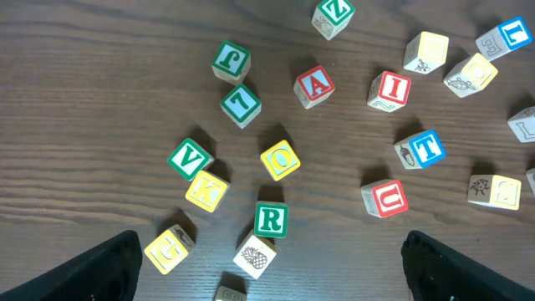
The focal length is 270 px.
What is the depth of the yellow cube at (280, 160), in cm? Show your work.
Actual size ≈ 3.0 cm
Edge pixels: (271, 147), (289, 173)
Apparent size = √((289 − 271)² + (173 − 147)²) = 32 px
Distance from the camera = focal length × actual size / apparent size = 270 × 3.0 / 32 = 25.3 cm
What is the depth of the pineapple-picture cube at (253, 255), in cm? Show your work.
Actual size ≈ 3.4 cm
Edge pixels: (243, 269), (266, 239)
Apparent size = √((266 − 243)² + (269 − 239)²) = 38 px
Distance from the camera = focal length × actual size / apparent size = 270 × 3.4 / 38 = 24.2 cm
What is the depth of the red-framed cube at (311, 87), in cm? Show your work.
Actual size ≈ 3.6 cm
Edge pixels: (297, 95), (330, 78)
Apparent size = √((330 − 297)² + (95 − 78)²) = 37 px
Distance from the camera = focal length × actual size / apparent size = 270 × 3.6 / 37 = 26.3 cm
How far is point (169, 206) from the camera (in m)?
0.28
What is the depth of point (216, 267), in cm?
27.5
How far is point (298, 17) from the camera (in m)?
0.31
